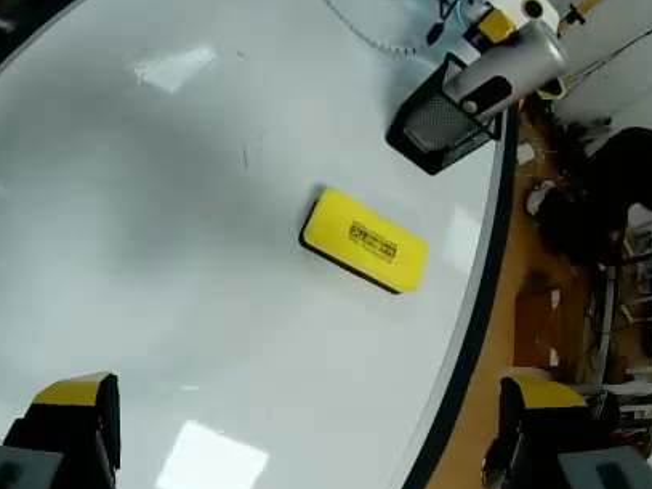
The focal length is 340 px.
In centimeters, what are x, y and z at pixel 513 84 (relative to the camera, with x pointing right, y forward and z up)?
(15.3, 22.0, 12.7)

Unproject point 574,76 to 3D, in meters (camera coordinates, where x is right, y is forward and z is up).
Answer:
(1.899, 1.799, 1.240)

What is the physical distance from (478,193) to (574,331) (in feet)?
4.71

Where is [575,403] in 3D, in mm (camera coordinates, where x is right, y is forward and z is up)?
(68, 65, -43)

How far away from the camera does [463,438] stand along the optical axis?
3.931ft

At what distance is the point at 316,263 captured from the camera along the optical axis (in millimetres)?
282

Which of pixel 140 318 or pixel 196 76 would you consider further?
pixel 196 76

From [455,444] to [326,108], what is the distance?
1.42 m

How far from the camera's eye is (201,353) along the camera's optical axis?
231mm

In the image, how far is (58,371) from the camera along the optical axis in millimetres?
183

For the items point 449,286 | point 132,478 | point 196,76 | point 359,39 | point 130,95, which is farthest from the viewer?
point 359,39

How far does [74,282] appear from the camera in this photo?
204 millimetres

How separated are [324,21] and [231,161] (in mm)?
243

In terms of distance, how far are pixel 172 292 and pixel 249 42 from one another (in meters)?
0.27

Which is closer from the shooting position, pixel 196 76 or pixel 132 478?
pixel 132 478

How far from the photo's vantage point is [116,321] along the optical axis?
211 mm

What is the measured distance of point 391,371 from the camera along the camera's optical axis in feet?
0.93

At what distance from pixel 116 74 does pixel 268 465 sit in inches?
14.80

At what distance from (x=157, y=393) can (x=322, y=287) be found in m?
0.16

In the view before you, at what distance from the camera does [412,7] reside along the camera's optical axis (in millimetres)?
453

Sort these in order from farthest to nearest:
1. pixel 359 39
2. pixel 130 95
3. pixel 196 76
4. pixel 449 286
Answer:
pixel 359 39
pixel 449 286
pixel 196 76
pixel 130 95

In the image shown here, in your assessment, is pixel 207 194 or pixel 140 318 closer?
pixel 140 318

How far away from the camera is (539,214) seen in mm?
1665
